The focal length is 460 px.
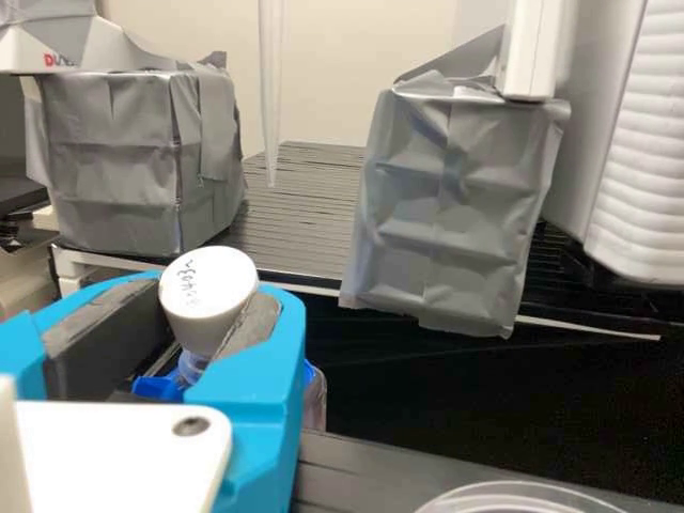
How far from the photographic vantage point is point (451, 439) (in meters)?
0.377

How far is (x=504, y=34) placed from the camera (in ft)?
0.761

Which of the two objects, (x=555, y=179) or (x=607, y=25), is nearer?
(x=607, y=25)

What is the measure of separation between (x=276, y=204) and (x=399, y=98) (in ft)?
0.788

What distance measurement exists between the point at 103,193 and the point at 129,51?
0.337 feet

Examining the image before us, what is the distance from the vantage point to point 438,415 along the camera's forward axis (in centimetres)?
37.5

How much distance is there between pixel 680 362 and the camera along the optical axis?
30.3 cm

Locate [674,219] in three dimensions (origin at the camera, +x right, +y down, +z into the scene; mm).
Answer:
(137, -15, 194)

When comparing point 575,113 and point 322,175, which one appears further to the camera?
point 322,175

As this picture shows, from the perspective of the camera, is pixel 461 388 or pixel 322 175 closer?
pixel 461 388

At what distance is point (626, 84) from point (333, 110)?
56.5 cm

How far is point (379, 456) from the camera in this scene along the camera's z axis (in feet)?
0.530

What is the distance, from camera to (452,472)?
154mm

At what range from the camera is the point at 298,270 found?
304mm

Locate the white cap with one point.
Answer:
(208, 286)

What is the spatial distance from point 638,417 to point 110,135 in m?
0.393

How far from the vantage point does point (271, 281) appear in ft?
0.996

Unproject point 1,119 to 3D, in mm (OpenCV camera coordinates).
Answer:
(-306, -125, 425)
